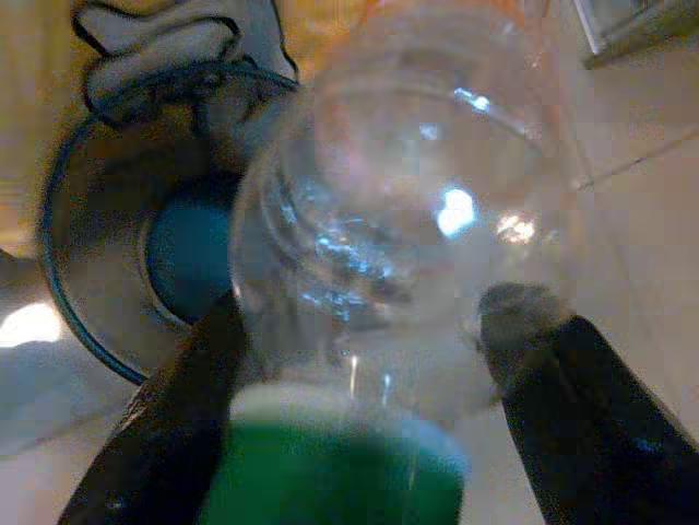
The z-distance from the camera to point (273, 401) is 6.5 cm.
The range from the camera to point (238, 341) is 7.4 cm.
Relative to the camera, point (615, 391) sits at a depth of 6.4 cm.
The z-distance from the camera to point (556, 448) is 7.1 cm.
